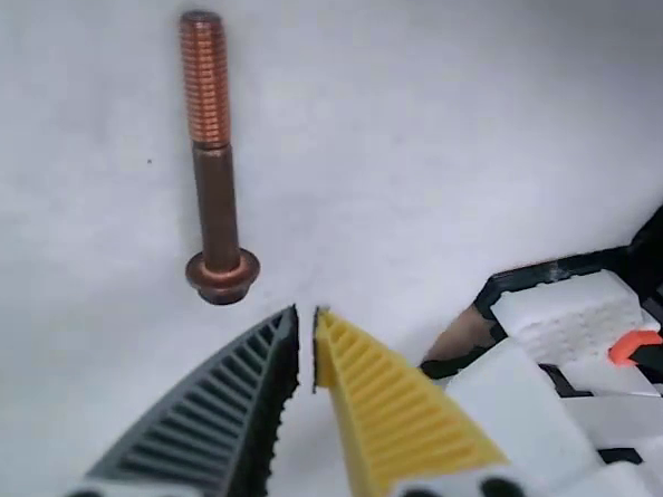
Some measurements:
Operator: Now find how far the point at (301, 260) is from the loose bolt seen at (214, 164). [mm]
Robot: 51 mm
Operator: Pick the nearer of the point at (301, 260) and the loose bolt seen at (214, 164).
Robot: The loose bolt seen at (214, 164)
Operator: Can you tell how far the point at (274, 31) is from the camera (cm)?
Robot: 12.5 cm
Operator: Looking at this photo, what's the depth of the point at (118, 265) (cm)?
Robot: 15.2 cm
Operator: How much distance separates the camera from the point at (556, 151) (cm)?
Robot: 17.1 cm
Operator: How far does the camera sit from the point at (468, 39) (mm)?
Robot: 139 mm
